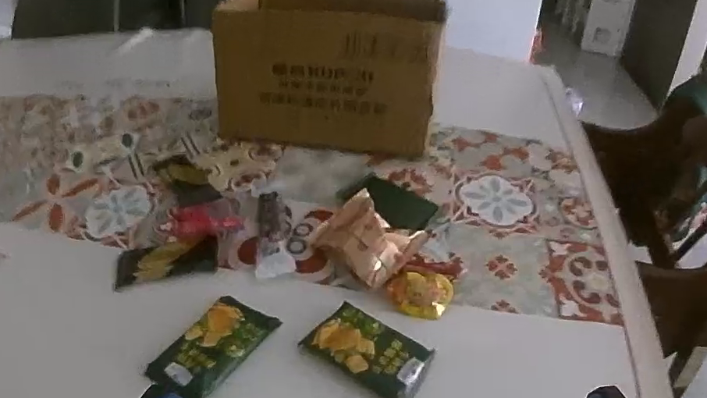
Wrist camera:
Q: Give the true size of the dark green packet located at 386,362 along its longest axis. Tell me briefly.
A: Maybe 77 mm.
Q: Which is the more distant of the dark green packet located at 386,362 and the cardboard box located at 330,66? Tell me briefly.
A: The cardboard box is farther.
